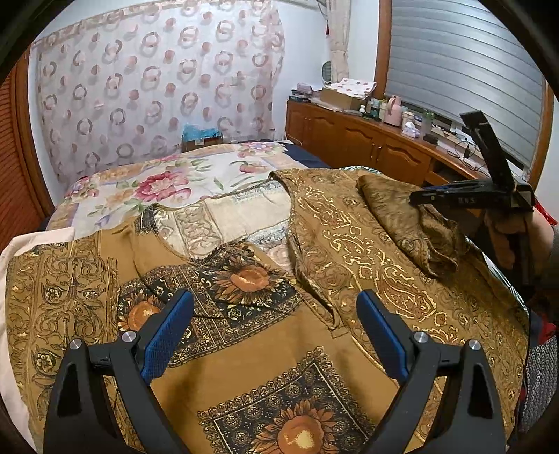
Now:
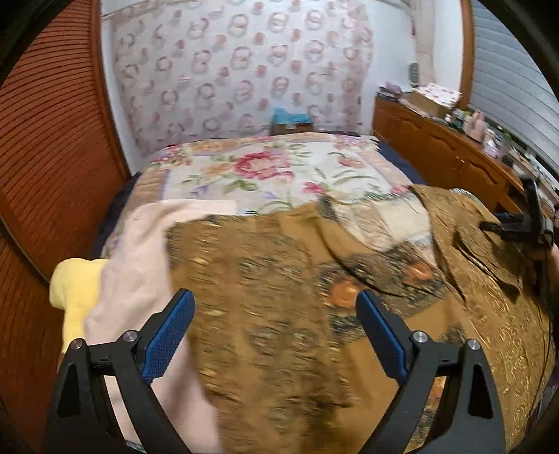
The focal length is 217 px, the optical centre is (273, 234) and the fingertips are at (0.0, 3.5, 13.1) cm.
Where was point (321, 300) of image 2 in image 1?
[117, 325]
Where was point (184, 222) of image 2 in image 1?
[18, 255]
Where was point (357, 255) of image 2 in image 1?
[159, 269]
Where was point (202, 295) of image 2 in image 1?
[16, 319]
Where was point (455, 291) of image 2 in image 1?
[312, 301]
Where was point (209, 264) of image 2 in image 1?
[21, 291]
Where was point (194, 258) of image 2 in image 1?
[13, 287]
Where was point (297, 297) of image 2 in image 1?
[84, 322]
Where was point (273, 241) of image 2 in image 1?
[83, 264]
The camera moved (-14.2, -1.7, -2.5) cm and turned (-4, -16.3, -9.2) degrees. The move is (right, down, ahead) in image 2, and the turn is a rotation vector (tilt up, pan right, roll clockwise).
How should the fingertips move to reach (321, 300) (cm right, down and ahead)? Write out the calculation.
Match in image 1: (117, 325)
Lens distortion: too large to triangulate
Estimated depth ≈ 19.1 cm
Right of the camera ≈ 4.5 cm
Down from the camera ≈ 6.0 cm
Offset = (right, down, depth) − fingertips = (4.5, 6.0, 19.1) − (0.0, 3.5, 13.1) = (4.5, 2.5, 6.0) cm
Between the fingers? no
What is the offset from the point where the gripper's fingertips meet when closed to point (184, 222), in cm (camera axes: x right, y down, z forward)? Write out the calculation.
Match in image 1: (18, 255)
Lens distortion: too large to triangulate
Estimated depth ≈ 20.2 cm
Right of the camera ≈ -8.8 cm
Down from the camera ≈ -1.2 cm
Offset = (right, down, depth) − fingertips = (-8.8, -1.2, 20.2) − (0.0, 3.5, 13.1) = (-8.8, -4.7, 7.1) cm
Between the fingers? no
